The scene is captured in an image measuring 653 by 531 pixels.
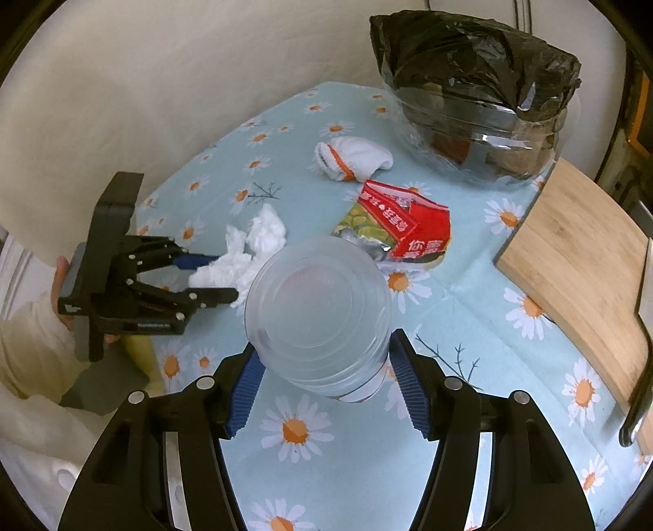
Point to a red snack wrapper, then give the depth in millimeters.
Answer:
(408, 225), 223 millimeters

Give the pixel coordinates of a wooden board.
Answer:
(580, 245)

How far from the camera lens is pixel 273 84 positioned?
1.657 ft

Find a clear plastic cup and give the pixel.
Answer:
[318,311]

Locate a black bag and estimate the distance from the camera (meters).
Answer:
(474,82), 0.122 meters

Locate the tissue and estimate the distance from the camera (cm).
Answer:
(261, 237), 21.8 cm

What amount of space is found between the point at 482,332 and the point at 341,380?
15.0 centimetres

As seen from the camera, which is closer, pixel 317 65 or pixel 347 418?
pixel 347 418

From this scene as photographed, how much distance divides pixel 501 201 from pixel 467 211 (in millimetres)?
50

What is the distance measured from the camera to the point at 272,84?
50.2 cm

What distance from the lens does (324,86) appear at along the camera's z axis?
0.515 metres

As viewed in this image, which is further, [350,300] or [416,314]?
[416,314]

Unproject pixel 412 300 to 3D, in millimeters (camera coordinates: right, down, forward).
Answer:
(72, 25, 202)

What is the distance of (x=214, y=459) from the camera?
40mm

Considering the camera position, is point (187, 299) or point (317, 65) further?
point (317, 65)

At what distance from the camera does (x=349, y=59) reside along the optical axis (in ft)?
1.823

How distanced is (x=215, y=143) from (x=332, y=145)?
0.368 m

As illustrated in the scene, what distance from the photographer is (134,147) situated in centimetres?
40.5

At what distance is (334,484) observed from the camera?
0.141m

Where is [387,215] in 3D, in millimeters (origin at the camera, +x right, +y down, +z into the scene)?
(60, -55, 236)

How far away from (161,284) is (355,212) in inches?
10.79

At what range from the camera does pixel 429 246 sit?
0.198 metres
